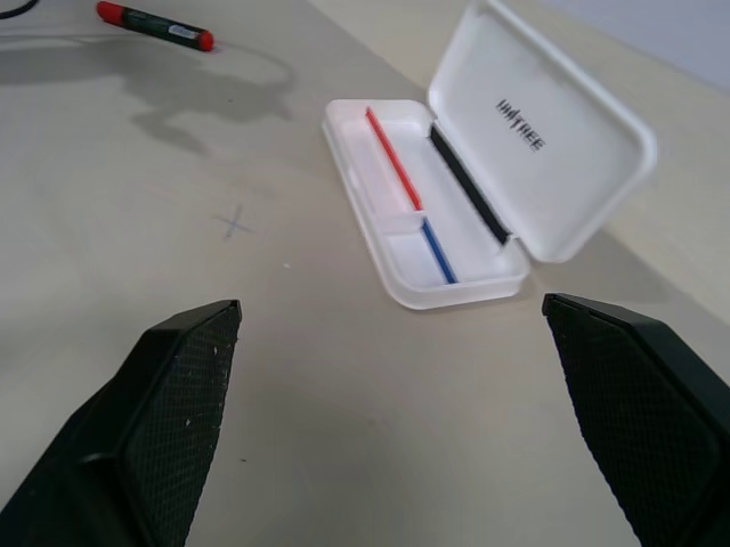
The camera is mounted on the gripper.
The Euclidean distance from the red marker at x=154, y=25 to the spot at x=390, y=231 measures 11.3 inches.
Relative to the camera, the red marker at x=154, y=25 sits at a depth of 15.0 inches.
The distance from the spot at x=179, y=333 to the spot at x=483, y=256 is 8.9 inches.
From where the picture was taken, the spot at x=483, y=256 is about 10.8 inches away.
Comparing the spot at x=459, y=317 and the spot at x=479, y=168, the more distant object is the spot at x=479, y=168.
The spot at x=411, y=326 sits 9.1 inches from the camera.
